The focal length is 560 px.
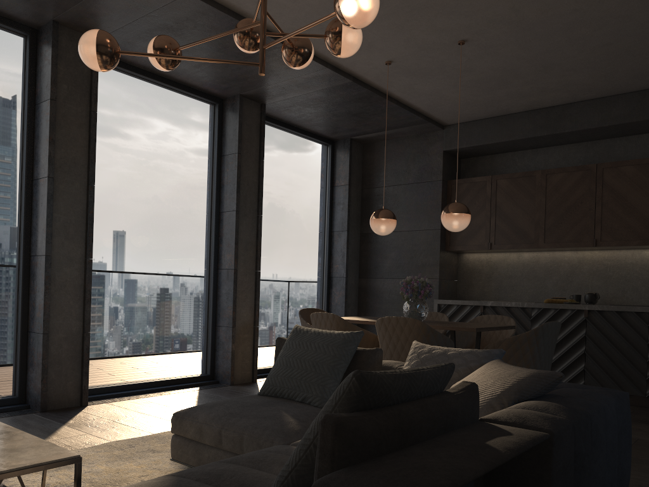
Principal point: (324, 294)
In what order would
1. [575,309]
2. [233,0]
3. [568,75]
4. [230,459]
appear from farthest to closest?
[575,309] > [568,75] > [233,0] > [230,459]

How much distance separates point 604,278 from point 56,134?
18.1ft

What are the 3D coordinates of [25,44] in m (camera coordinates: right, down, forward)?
(-2.36, -1.98, 4.41)

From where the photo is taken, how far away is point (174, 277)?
556 centimetres

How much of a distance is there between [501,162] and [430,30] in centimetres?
282

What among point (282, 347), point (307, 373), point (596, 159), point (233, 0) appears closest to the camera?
point (307, 373)

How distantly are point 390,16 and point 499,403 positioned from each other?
10.5 feet

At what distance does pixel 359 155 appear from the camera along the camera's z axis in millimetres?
7471

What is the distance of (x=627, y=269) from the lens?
593 cm

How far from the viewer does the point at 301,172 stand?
22.9ft

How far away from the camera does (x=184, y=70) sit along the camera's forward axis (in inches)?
205

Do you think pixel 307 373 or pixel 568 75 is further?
pixel 568 75

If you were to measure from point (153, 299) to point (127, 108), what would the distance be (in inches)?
70.0

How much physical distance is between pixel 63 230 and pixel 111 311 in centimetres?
92

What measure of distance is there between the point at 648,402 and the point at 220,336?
4.23 meters

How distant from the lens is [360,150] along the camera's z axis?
7.48 meters

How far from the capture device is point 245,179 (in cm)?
590

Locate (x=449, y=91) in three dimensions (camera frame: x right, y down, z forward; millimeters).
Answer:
(1256, -2048, 5643)

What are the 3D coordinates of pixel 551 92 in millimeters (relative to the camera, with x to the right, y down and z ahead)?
(2263, -2016, 5573)

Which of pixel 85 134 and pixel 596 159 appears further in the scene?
pixel 596 159

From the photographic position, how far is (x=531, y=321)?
5977 mm

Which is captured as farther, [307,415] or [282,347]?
[282,347]

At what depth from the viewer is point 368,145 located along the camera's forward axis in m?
7.47
